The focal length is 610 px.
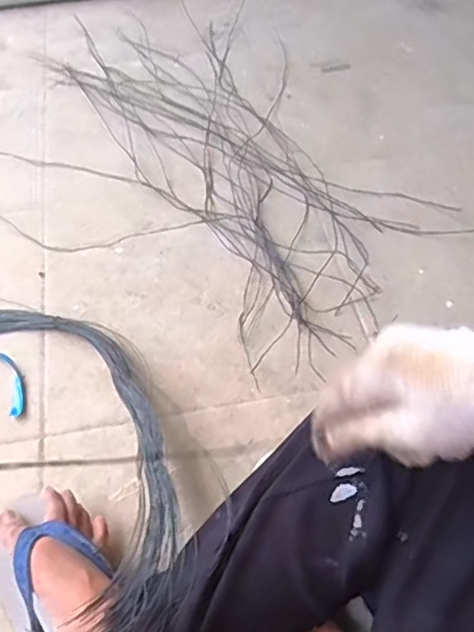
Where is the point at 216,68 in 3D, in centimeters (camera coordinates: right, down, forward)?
(-3.7, -44.6, 110.7)

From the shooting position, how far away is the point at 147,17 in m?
1.16

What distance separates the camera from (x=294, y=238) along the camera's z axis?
828 millimetres

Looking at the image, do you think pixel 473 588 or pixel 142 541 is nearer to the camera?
pixel 473 588

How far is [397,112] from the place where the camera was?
99.4cm

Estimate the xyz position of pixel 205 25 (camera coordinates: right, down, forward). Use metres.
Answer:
(-0.062, -0.560, 1.189)

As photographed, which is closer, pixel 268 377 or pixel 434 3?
pixel 268 377

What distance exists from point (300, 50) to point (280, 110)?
17.2cm

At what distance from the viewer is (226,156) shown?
916mm

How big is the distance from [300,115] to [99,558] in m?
0.73

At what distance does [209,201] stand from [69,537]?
1.696 ft

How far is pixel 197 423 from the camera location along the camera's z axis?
67.8 cm

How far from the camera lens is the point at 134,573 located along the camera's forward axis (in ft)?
1.71

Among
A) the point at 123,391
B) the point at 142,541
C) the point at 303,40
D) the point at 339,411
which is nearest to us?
the point at 339,411

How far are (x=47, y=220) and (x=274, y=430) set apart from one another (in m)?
0.46

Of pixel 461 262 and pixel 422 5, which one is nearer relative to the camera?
pixel 461 262

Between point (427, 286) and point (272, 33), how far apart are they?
0.65 metres

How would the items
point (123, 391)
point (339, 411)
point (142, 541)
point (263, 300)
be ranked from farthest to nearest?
point (263, 300) → point (123, 391) → point (142, 541) → point (339, 411)

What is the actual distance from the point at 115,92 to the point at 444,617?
3.055 feet

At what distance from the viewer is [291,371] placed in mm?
704

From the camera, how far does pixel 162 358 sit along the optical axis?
0.73m

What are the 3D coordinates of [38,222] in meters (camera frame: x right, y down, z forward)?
(-0.284, -0.133, 0.870)

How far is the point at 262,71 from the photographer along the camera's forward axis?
3.603ft
